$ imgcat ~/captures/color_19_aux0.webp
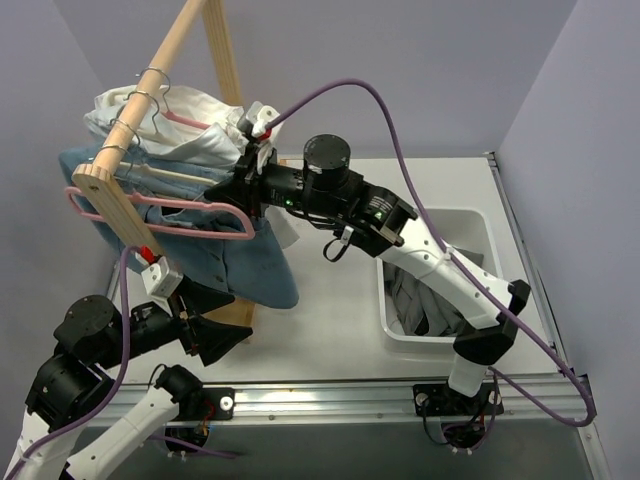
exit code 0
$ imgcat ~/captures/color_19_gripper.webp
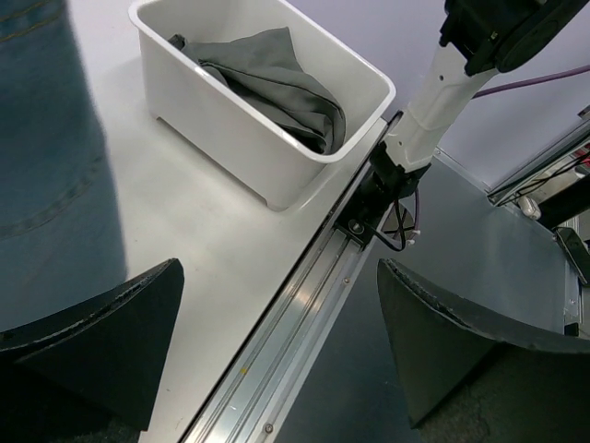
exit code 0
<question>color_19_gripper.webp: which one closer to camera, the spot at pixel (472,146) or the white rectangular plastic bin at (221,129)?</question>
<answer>white rectangular plastic bin at (221,129)</answer>
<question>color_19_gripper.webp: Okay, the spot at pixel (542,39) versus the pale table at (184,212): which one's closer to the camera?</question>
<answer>spot at pixel (542,39)</answer>
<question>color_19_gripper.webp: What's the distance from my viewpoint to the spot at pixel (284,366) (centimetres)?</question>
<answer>47.7</answer>
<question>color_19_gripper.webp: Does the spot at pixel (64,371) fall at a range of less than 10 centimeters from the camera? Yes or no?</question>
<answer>Yes</answer>
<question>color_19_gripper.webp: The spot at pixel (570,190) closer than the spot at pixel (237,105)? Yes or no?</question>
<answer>No</answer>
